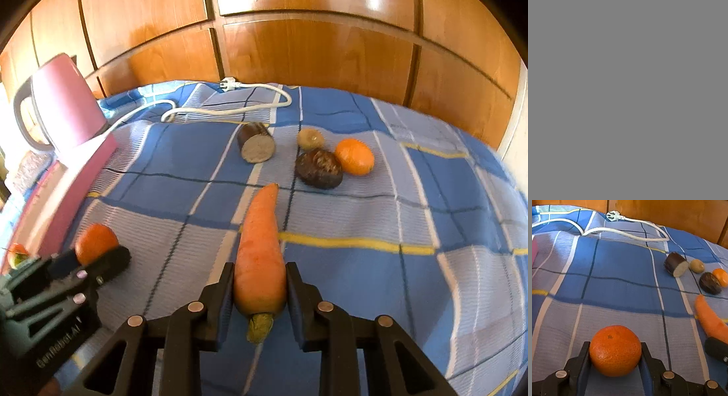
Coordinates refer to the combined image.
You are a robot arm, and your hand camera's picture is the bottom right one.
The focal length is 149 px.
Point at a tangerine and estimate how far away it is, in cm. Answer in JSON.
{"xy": [614, 350], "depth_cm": 9.2}
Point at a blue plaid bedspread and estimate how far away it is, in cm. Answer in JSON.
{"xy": [615, 273], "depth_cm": 20.0}
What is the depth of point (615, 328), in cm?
10.5
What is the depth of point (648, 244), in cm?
26.6
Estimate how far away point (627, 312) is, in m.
0.161
